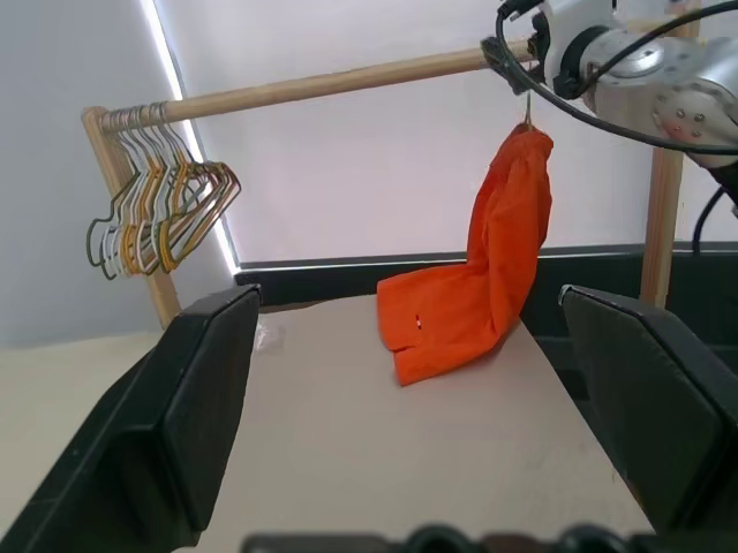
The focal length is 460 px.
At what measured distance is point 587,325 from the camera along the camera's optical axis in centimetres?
9.4

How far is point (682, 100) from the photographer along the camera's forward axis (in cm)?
28.1

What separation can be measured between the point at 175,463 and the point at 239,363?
27 millimetres

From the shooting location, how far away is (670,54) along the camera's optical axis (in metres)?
0.291

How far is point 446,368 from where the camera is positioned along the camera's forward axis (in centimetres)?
51.7

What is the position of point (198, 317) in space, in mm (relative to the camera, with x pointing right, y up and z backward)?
(-30, -8, -78)

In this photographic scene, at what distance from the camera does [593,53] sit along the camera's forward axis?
33.4 centimetres

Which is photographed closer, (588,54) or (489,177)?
(588,54)

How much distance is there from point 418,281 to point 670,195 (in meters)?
0.379

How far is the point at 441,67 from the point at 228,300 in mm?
619

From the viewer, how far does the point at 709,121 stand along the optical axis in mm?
273

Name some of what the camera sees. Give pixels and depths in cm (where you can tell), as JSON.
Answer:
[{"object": "wooden rail", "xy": [347, 82], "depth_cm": 66.3}, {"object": "bright orange fabric shorts", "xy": [484, 277]}]

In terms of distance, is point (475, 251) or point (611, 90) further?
point (475, 251)

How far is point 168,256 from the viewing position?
64.1 cm

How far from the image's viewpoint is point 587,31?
343mm

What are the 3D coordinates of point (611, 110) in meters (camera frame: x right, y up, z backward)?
(0.176, 0.120, -0.329)

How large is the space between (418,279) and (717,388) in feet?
2.191

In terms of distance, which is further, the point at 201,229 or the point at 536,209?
the point at 201,229
